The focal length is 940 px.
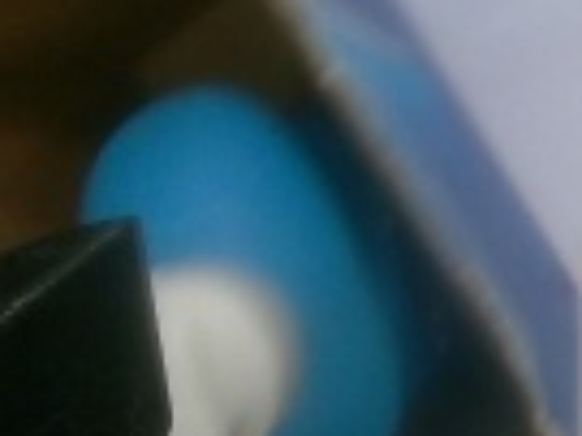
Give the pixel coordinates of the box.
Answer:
(476,222)

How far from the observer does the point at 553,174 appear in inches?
12.53

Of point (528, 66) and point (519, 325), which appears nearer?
point (519, 325)

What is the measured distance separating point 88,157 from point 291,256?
13.3 cm

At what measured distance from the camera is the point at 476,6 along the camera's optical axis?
318 millimetres

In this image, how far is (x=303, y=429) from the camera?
168 millimetres

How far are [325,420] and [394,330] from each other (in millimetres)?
23

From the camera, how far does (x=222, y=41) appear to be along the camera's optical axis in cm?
34.7

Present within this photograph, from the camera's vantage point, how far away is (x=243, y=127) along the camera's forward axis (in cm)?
18.9

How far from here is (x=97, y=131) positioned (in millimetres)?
304

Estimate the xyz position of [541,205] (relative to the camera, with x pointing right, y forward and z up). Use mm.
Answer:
(88, 321, 5)

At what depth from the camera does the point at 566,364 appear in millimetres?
216

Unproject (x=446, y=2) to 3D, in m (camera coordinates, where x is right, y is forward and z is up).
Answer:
(0.054, 0.321, 0.075)

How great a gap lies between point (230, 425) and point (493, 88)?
8.05 inches

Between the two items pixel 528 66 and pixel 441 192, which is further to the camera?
pixel 528 66

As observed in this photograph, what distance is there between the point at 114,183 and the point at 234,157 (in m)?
0.026

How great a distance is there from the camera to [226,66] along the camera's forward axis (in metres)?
0.348
